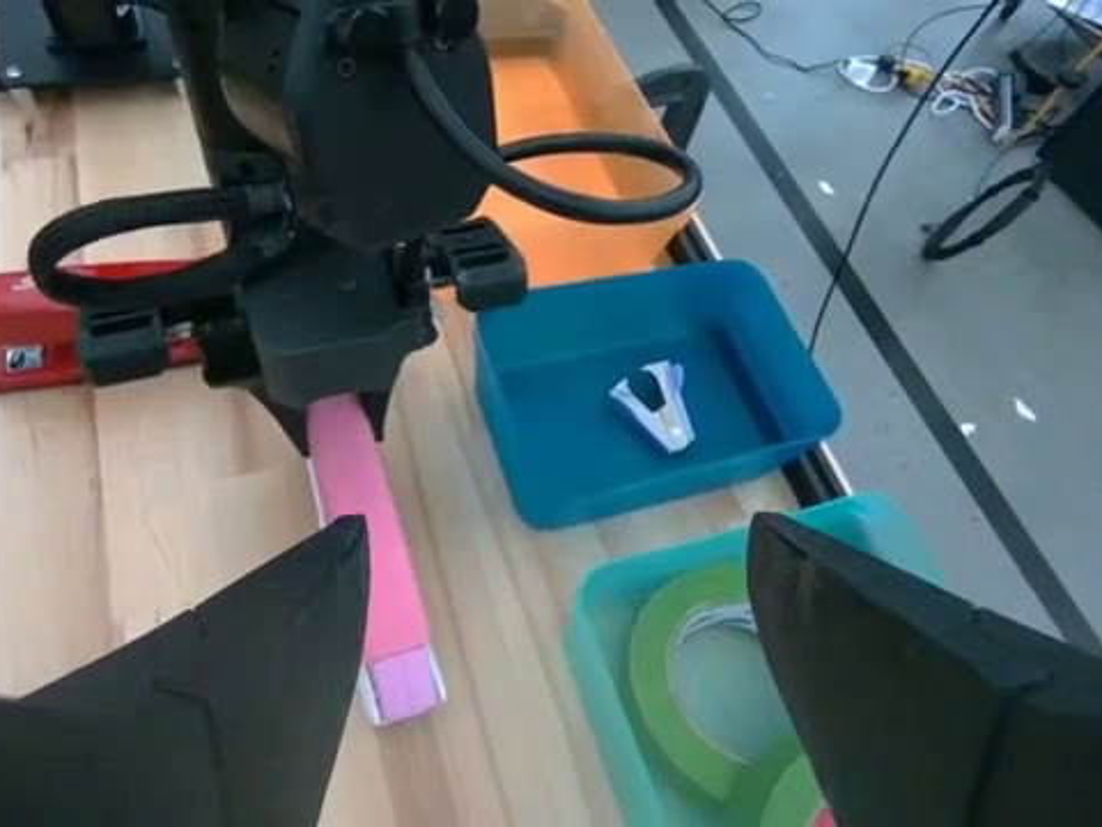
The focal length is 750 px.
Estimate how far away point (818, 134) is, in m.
2.03
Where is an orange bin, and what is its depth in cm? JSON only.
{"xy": [565, 90], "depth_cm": 61.3}
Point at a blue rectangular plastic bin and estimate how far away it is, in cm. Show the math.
Pixel: (694, 313)
Edges: (626, 277), (682, 495)
Size in the image = √((682 − 626)² + (495 − 277)²) = 225 px
Actual size ≈ 13.2 cm
Distance from the camera = focal length × actual size ÷ size in the image = 750 × 13.2 ÷ 225 = 44.0 cm
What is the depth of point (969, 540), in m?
1.44
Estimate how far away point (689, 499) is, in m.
0.45
